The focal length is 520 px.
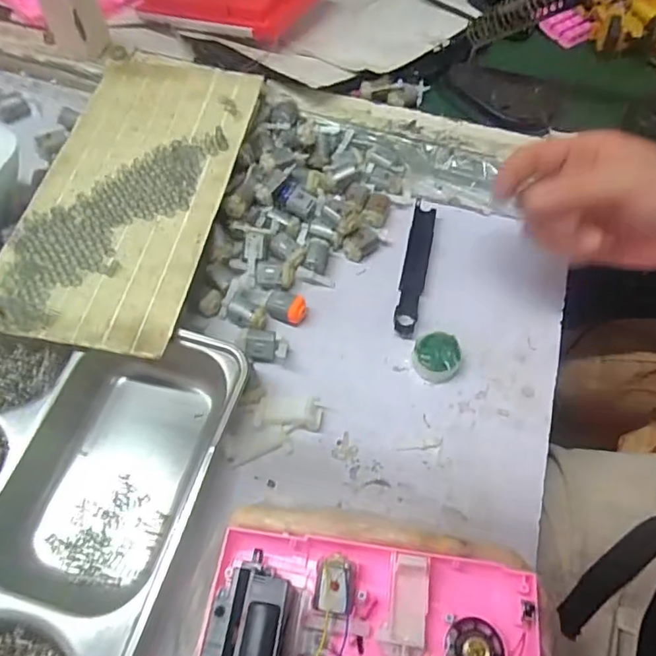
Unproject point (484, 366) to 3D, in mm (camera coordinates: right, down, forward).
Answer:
(112, 28, 374)

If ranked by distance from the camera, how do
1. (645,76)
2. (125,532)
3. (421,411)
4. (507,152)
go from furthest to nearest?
(645,76), (507,152), (421,411), (125,532)

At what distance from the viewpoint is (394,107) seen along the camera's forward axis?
1.611 ft

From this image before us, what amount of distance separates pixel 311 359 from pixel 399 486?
10.7 centimetres

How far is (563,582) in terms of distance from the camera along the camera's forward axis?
1.157 ft

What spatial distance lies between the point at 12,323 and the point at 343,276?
0.755ft

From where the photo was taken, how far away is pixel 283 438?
0.34m

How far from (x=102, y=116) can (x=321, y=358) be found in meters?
0.27

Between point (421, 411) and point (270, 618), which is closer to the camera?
point (270, 618)

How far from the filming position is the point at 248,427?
0.34m

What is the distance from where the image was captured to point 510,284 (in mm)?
410

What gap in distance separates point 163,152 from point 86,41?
18.6 cm

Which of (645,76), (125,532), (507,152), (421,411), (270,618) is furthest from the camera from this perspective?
(645,76)

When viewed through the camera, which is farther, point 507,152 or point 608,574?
point 507,152

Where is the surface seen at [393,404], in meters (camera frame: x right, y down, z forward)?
(0.045, 0.053, 0.361)

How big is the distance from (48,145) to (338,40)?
0.30m

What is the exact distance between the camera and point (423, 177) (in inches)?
18.16

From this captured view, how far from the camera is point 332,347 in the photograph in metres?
0.38

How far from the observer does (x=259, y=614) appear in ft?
0.79

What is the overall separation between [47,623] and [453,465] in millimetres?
244

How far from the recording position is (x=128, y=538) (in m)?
0.31

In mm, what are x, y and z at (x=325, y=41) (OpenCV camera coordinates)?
(-3, -292, 534)

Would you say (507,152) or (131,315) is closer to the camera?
(131,315)
